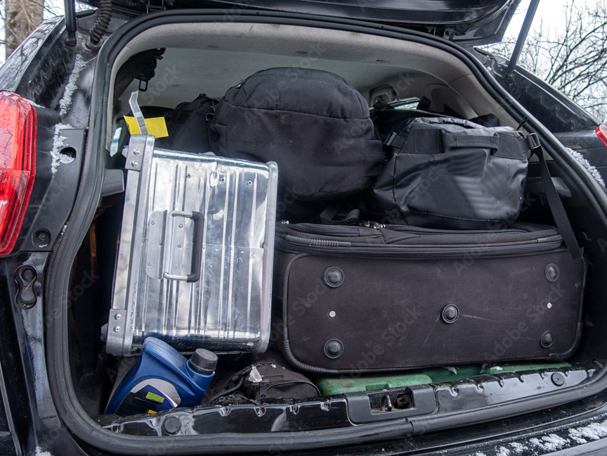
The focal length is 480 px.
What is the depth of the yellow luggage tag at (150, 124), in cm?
136.7
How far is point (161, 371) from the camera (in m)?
1.099
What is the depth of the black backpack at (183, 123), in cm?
162.4
